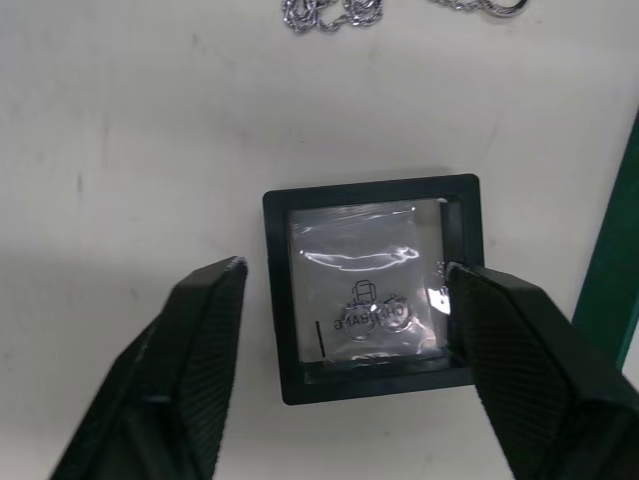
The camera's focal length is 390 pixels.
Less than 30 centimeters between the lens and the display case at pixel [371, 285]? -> Yes
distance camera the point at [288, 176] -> 13.0 centimeters.
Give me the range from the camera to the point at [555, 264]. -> The depth is 14.0 centimeters.
